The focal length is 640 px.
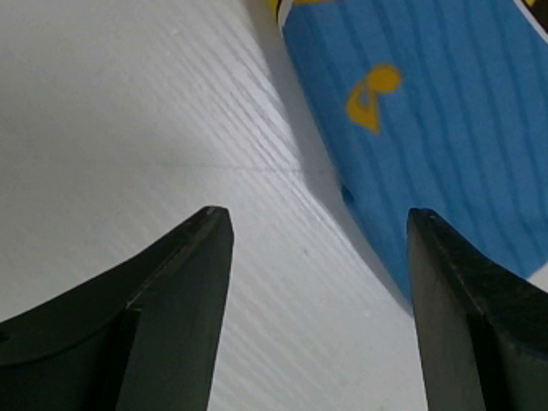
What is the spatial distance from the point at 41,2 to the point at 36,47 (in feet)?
0.041

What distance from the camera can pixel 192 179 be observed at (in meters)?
0.205

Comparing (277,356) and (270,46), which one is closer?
(270,46)

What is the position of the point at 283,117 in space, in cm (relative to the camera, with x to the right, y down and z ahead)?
(0.3, -2.9, 21.1)

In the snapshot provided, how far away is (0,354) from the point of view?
0.231ft

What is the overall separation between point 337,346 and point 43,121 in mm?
128

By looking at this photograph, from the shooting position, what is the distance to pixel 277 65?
0.206 meters

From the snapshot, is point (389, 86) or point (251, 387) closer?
point (389, 86)

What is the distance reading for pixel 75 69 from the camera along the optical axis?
0.608 ft

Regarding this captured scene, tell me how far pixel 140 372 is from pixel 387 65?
0.465ft

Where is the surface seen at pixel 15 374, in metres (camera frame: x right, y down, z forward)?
(-0.022, 0.014, 0.057)

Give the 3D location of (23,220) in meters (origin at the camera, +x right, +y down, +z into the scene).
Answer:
(-0.071, 0.004, 0.190)

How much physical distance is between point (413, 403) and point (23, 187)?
16.7 cm

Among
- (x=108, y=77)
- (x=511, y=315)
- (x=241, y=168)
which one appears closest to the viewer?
(x=511, y=315)

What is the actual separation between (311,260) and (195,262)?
0.111m

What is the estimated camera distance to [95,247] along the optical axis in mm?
199

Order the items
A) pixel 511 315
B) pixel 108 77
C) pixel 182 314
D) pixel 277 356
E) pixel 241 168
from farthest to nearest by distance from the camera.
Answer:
1. pixel 277 356
2. pixel 241 168
3. pixel 108 77
4. pixel 182 314
5. pixel 511 315

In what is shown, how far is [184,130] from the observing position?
200mm

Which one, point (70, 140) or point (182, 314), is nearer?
point (182, 314)

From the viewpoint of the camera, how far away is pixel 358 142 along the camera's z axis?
206 millimetres

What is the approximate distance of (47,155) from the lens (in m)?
0.188

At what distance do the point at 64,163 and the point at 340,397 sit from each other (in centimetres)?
13.1

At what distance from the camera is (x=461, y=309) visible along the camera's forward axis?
0.285 ft
